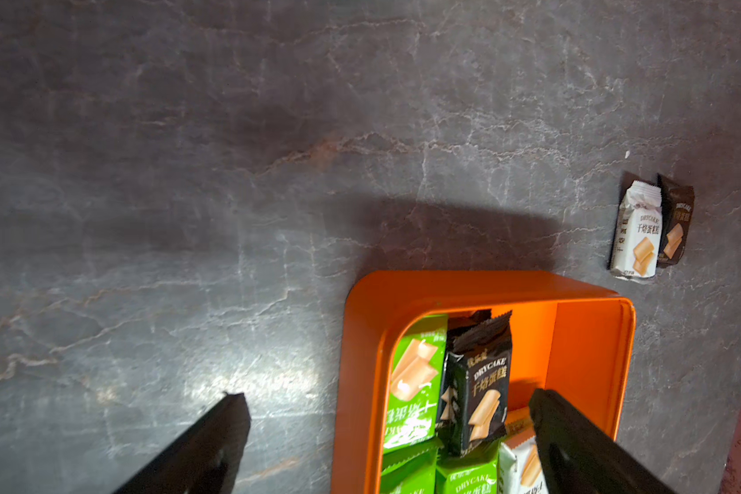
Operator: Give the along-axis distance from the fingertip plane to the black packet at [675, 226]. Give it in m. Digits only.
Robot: 0.203
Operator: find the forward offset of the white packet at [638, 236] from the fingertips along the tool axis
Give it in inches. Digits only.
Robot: 7.0
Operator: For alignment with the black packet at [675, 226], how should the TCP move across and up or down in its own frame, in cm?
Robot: right by 28.0, down by 3.5
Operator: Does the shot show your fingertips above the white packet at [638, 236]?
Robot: no
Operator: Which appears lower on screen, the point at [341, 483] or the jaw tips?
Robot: the point at [341, 483]
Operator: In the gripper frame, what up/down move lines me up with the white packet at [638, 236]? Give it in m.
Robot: down by 0.033
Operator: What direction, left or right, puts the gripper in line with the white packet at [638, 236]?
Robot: right
